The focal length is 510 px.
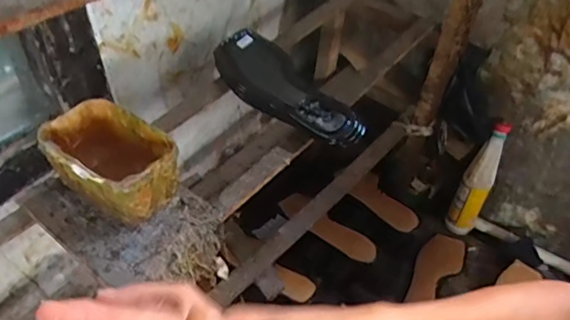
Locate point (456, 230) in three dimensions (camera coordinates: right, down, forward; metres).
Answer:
(0.374, 0.154, 1.105)

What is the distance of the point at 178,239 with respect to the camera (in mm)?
527

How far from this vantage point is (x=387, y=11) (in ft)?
3.00

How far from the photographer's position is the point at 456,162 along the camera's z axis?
1.04 m

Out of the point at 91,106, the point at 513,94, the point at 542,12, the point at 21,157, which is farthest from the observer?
the point at 513,94

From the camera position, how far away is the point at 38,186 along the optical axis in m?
0.58

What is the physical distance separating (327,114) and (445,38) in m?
0.31

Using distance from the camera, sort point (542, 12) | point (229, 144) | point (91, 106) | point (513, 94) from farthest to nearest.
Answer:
point (229, 144) → point (513, 94) → point (542, 12) → point (91, 106)

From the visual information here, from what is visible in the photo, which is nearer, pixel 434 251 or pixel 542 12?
pixel 542 12

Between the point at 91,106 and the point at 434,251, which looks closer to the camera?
the point at 91,106

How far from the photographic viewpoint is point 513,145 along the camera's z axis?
1011 millimetres

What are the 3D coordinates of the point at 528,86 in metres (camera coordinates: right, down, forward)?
(0.449, -0.135, 0.931)

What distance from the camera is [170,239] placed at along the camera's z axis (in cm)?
52.5

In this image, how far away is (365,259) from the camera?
920 millimetres

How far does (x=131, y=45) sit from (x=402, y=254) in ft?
2.06

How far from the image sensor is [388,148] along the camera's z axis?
0.96 metres

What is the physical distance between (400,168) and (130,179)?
0.76 metres

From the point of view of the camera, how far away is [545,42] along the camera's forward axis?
883mm

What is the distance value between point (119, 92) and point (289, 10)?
17.33 inches

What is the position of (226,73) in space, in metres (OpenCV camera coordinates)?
(-0.085, -0.125, 0.735)

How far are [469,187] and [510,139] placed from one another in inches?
5.02

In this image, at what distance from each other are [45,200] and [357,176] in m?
0.52

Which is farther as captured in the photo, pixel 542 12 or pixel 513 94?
pixel 513 94
